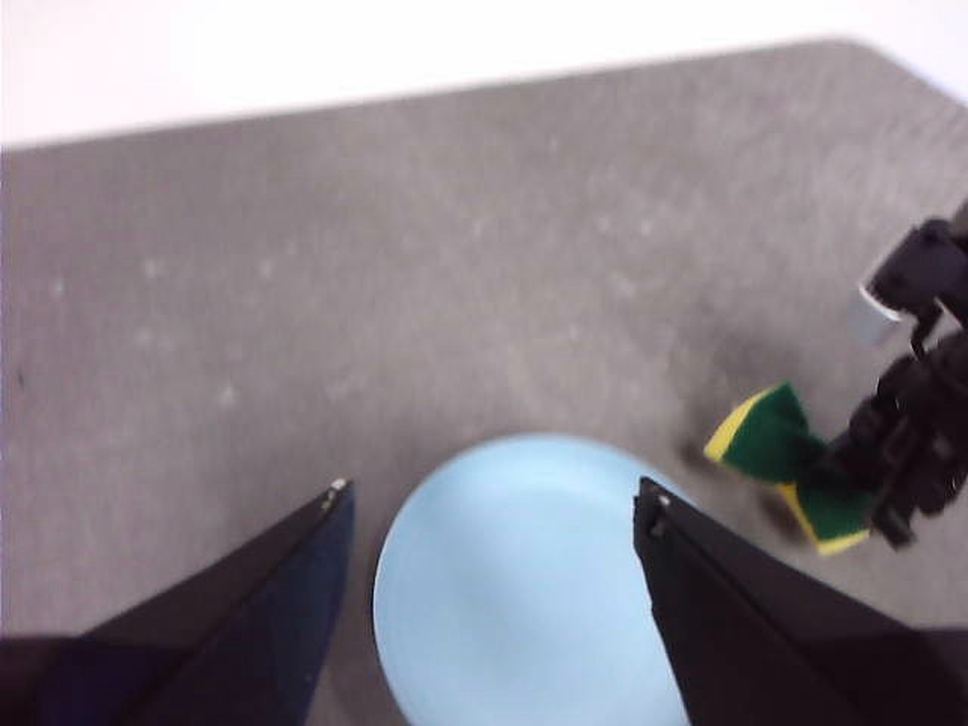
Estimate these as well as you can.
the plate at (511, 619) gripper-relative location: Right: 9 mm, down: 196 mm and forward: 195 mm.
